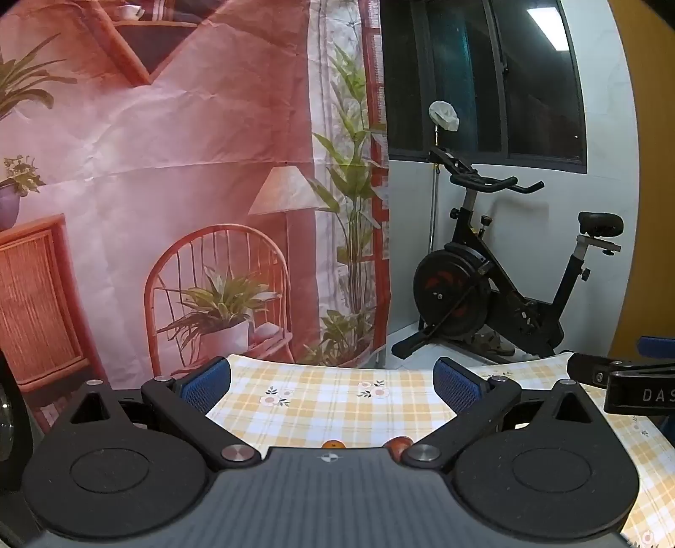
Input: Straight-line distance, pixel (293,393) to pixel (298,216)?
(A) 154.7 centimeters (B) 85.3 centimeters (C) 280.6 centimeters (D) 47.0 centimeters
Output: (D)
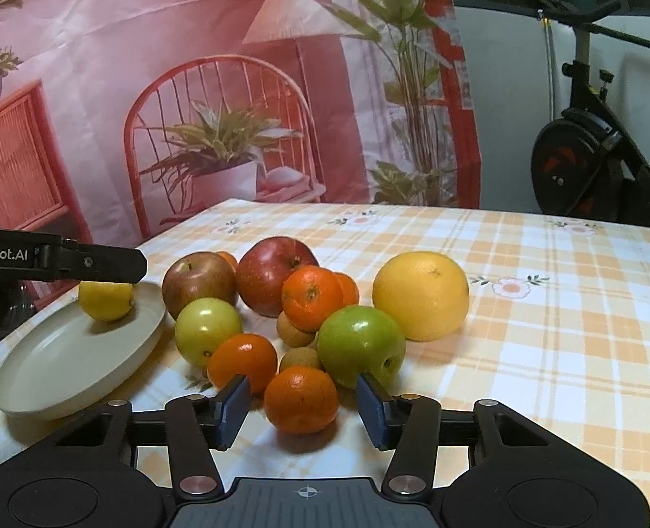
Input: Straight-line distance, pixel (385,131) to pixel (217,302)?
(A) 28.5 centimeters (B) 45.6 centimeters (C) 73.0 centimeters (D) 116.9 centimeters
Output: (C)
